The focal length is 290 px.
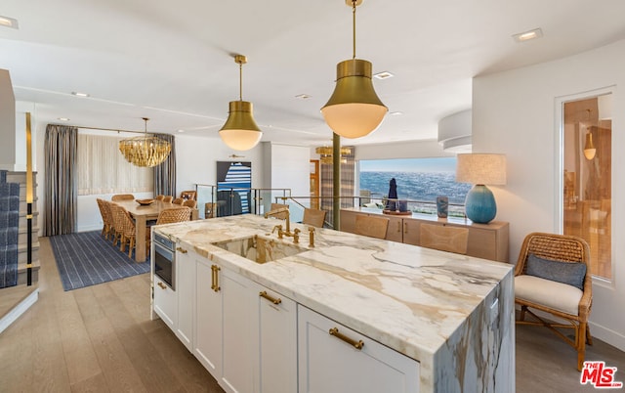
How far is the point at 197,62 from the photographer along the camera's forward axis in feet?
9.78

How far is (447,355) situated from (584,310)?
1.97 m

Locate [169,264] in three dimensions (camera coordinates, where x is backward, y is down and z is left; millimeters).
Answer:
(-2463, 573, 1209)

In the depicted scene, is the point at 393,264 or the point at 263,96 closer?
the point at 393,264

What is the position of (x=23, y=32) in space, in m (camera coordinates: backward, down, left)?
(-2.34, -1.31, 2.32)

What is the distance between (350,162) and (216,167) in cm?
473

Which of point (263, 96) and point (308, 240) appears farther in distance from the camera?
point (263, 96)

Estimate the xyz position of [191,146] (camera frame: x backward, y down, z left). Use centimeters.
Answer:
(-880, -152, 364)

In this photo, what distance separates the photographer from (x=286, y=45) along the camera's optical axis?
8.52ft

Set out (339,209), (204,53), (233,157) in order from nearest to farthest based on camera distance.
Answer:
1. (204,53)
2. (339,209)
3. (233,157)

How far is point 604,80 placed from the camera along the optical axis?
8.47 feet

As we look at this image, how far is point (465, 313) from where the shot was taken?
1.11 metres

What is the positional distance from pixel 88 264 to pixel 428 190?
8538 mm

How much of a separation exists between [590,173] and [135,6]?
4.14 m

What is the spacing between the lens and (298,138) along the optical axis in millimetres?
8922

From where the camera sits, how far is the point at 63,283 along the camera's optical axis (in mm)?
3785

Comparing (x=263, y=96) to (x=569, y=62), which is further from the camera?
(x=263, y=96)

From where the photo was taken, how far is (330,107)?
1641mm

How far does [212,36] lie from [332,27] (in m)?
1.01

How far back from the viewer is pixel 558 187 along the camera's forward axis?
293cm

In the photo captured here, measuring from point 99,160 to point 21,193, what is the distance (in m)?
4.33

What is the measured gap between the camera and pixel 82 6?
200 centimetres

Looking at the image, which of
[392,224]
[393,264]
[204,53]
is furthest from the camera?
[392,224]
